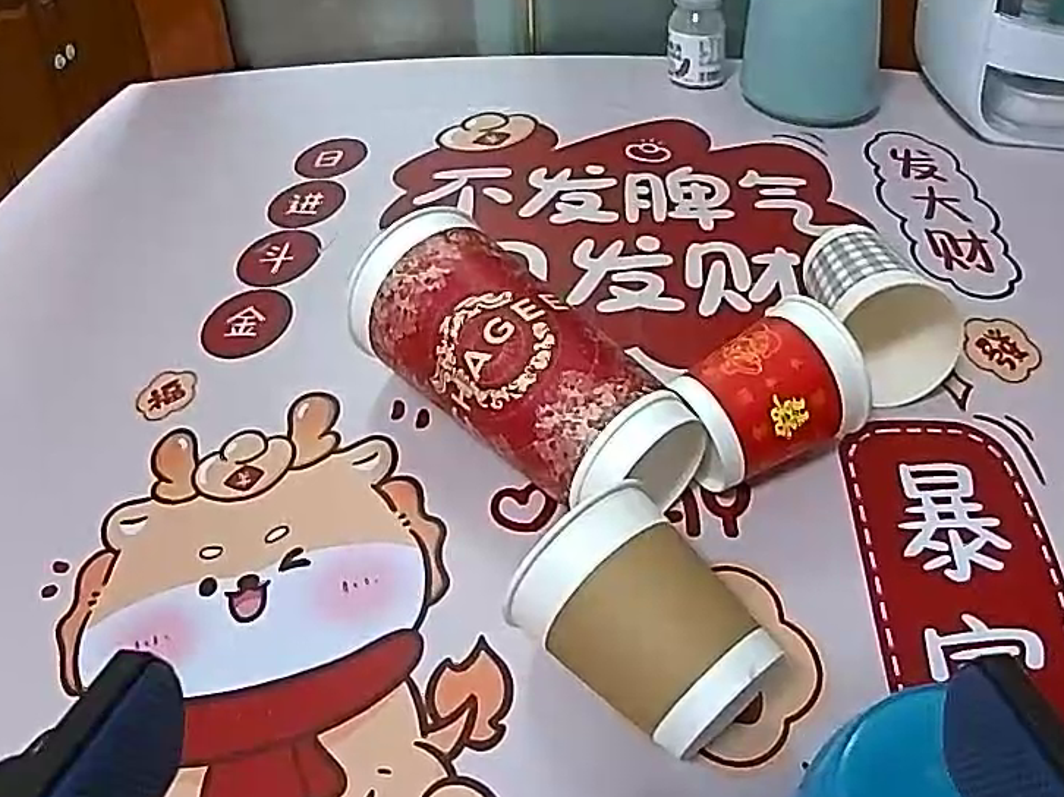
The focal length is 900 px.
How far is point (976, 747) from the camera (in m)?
0.10
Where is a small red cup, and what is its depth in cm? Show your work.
Location: (774, 394)
Edge pixels: (741, 332), (799, 457)
Apparent size = √((799 - 741)² + (457 - 332)²) = 138 px
Physical size ≈ 6.0 cm
Distance = focal length × physical size / apparent size = 900 × 6.0 / 138 = 39.1 cm
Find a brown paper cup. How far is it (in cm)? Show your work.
Location: (611, 592)
Edge pixels: (548, 531), (743, 705)
Apparent size = √((743 - 548)² + (705 - 531)²) = 261 px
Physical size ≈ 8.7 cm
Distance = focal length × physical size / apparent size = 900 × 8.7 / 261 = 30.0 cm
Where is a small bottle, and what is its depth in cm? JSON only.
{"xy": [692, 37], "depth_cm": 70.0}
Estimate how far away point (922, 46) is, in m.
0.70
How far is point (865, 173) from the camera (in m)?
0.62
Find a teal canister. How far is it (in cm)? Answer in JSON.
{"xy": [815, 18], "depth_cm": 61.4}
